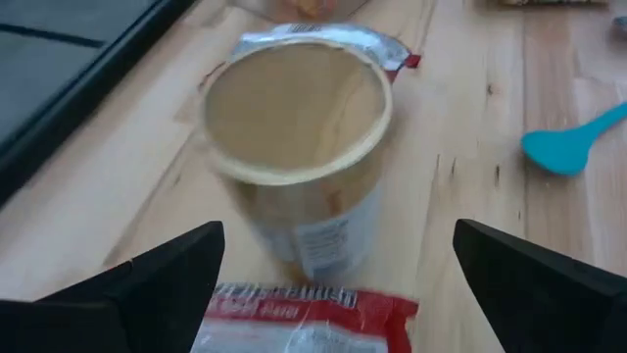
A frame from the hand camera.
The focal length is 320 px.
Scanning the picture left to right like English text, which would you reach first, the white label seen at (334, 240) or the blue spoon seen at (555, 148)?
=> the white label
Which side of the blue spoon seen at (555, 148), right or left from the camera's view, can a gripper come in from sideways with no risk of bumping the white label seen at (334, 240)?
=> right
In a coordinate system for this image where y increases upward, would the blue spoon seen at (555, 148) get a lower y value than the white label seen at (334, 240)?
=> no
